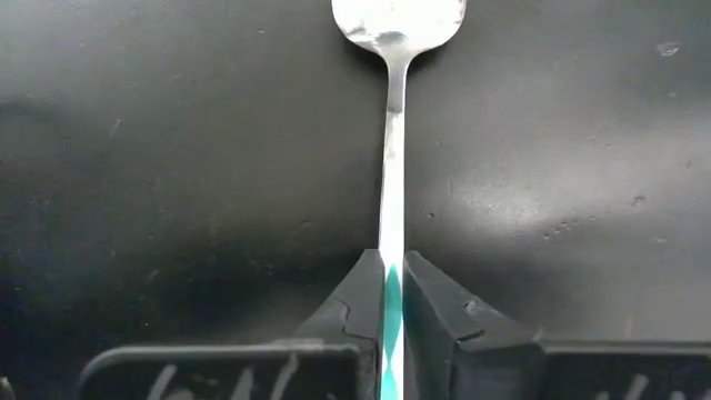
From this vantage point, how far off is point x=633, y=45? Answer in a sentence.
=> It's 95 millimetres away.
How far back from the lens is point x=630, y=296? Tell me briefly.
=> Close to 100 millimetres.
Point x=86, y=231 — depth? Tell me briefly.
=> 109 millimetres from the camera.
